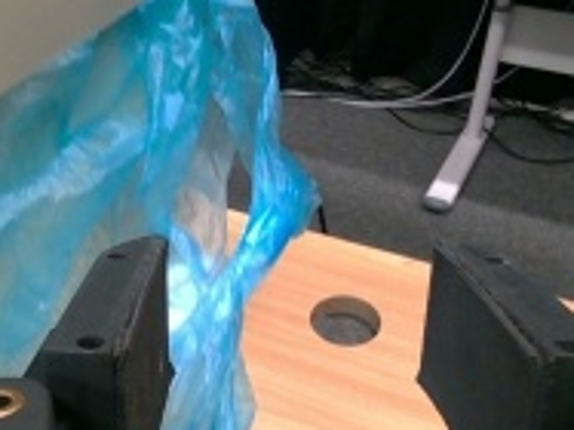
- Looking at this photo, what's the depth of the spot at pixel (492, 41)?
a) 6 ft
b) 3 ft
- a
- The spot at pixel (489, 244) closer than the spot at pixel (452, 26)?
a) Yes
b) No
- a
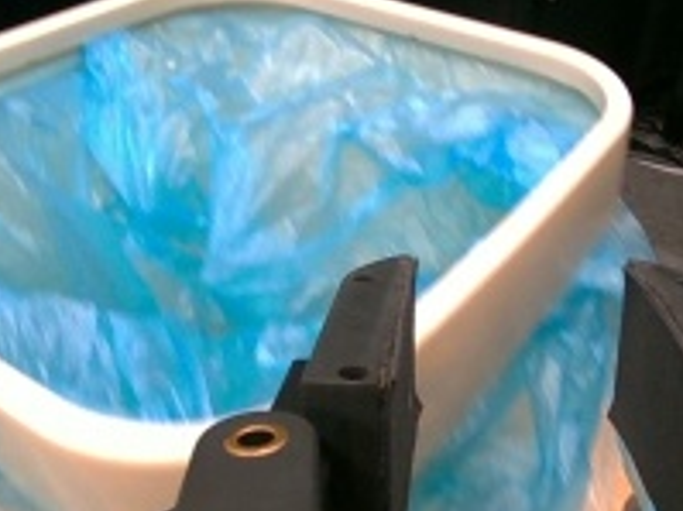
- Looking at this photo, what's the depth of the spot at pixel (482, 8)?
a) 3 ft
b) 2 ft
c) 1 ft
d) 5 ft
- d
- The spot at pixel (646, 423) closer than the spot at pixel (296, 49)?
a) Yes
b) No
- a
